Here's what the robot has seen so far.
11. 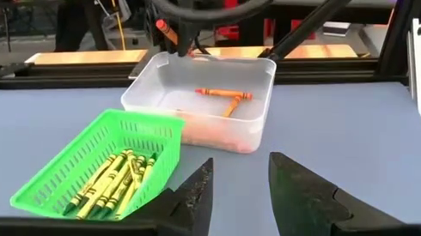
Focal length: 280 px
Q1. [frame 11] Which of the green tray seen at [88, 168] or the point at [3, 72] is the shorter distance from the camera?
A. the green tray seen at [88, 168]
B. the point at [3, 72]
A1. A.

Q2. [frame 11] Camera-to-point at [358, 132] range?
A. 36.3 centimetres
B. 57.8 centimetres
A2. A.

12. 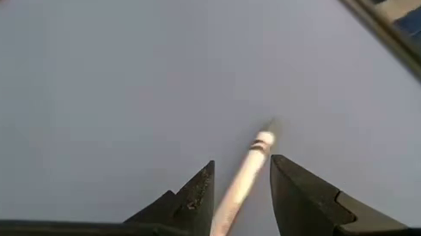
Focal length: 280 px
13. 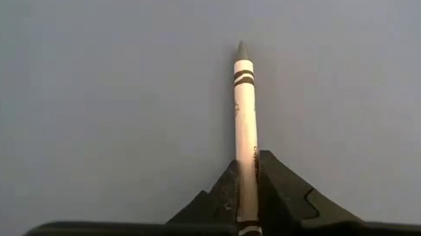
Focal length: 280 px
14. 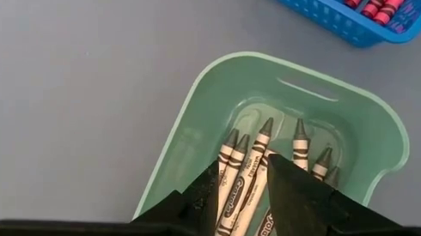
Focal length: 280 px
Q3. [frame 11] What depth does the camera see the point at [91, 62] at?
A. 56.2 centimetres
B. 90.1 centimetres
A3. A.

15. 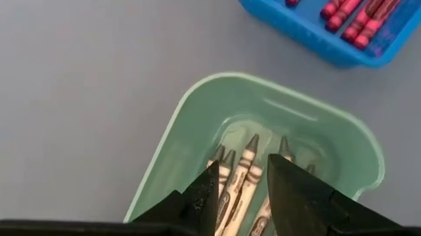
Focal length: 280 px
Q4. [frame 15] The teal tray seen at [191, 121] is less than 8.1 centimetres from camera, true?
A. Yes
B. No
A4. B.

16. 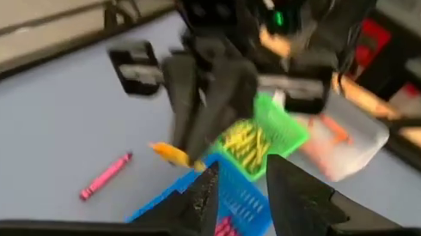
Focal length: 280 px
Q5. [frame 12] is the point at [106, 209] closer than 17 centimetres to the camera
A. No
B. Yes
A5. B.

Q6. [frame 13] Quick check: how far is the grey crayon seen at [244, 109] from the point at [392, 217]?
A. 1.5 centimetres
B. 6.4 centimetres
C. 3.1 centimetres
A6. B.

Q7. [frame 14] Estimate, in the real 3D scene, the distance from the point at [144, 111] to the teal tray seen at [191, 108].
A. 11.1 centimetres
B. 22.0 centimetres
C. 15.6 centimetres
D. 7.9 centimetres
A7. D.

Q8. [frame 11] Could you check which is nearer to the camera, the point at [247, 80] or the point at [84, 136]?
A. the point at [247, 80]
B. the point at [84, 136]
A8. B.

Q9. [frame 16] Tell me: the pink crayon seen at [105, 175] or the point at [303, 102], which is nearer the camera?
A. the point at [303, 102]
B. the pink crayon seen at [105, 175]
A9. A.

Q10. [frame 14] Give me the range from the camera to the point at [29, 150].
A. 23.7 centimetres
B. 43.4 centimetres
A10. A.

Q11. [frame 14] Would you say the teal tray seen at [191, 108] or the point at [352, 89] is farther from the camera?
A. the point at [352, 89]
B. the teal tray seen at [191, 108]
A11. B.

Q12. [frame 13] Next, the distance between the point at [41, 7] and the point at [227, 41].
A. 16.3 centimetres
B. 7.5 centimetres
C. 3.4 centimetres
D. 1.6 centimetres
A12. B.

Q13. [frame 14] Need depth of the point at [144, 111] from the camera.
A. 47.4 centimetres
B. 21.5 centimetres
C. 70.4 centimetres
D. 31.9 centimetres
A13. B.

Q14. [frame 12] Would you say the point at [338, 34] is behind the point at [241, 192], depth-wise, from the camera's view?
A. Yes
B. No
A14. A.

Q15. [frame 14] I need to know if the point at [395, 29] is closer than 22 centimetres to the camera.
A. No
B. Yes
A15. B.

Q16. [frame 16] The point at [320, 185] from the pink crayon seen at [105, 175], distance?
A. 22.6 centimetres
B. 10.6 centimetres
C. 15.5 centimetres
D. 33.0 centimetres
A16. D.

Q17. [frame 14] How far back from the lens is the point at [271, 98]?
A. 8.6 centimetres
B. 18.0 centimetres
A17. B.

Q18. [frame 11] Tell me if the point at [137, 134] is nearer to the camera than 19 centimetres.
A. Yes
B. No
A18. B.

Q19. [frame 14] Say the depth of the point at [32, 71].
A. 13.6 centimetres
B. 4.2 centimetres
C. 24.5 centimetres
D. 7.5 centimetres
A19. C.

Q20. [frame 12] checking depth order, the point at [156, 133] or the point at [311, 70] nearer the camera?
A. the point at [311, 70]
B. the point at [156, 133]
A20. B.

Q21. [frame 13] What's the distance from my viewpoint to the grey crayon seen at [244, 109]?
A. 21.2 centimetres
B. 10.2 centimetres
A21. B.

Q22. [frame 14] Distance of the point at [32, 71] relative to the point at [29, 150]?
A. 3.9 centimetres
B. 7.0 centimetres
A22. B.

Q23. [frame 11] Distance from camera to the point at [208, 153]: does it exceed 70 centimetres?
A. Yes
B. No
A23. B.

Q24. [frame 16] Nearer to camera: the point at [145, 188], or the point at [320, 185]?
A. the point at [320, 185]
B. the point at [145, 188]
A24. A.

